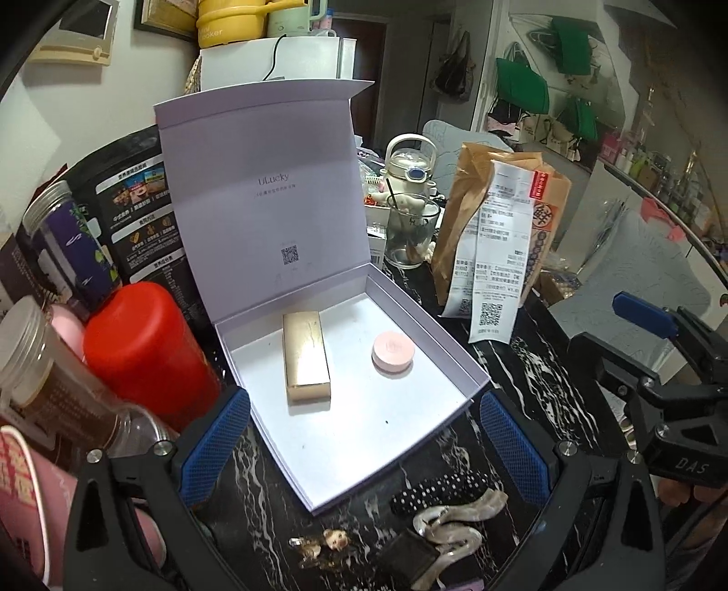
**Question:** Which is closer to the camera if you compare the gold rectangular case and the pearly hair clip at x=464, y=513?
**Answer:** The pearly hair clip

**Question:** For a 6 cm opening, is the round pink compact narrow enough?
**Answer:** Yes

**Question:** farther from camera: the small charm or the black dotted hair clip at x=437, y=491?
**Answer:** The black dotted hair clip

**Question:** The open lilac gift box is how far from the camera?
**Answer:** Roughly 29.8 cm

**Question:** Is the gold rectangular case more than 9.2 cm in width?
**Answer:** No

